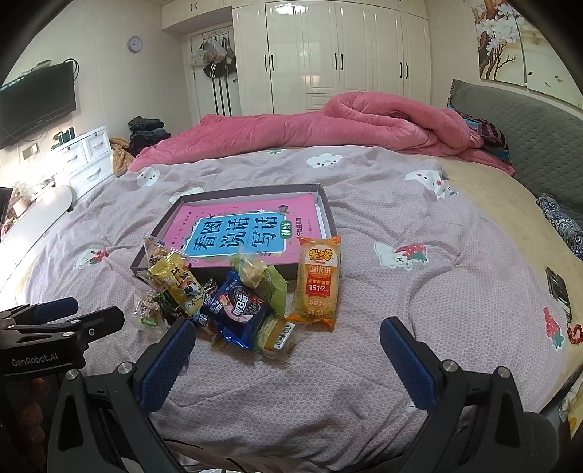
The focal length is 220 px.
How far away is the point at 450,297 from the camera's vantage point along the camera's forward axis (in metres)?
0.231

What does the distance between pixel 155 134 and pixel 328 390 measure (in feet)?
8.167

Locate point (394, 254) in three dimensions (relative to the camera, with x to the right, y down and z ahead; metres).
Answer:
(0.159, 0.000, 0.311)

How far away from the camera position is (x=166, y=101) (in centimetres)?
213.9

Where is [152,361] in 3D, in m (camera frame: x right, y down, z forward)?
(-0.053, 0.042, 0.068)

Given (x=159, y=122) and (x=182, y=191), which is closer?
(x=182, y=191)

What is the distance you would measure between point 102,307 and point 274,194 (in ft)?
1.269

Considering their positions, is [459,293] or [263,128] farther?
[263,128]

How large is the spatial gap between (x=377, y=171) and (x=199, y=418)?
58.3 centimetres

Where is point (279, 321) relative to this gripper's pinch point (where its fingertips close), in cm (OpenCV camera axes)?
(-1.1, 3.0, 8.6)

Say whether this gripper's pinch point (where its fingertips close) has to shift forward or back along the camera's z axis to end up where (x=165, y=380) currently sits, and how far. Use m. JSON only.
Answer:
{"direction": "back", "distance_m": 0.058}

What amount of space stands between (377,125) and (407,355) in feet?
3.314

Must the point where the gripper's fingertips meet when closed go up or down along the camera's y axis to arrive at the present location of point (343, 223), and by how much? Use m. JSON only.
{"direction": "up", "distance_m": 0.088}

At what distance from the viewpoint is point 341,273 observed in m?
0.283

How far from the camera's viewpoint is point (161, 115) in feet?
7.005

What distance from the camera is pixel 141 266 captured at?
300 mm

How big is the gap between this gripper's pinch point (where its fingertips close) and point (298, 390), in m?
0.103

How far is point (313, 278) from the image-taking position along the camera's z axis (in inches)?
9.24

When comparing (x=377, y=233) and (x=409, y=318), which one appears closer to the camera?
(x=409, y=318)

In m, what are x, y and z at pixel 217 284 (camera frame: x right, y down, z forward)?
(-0.086, 0.036, 0.258)

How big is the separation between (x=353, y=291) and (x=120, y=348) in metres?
0.309

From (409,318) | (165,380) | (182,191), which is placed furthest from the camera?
(182,191)

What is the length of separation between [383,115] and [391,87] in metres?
1.940

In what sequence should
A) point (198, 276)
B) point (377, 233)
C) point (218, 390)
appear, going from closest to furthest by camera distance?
point (218, 390), point (198, 276), point (377, 233)

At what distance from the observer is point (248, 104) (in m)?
2.269

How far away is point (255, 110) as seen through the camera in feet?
7.623

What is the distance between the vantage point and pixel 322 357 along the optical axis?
0.199 metres
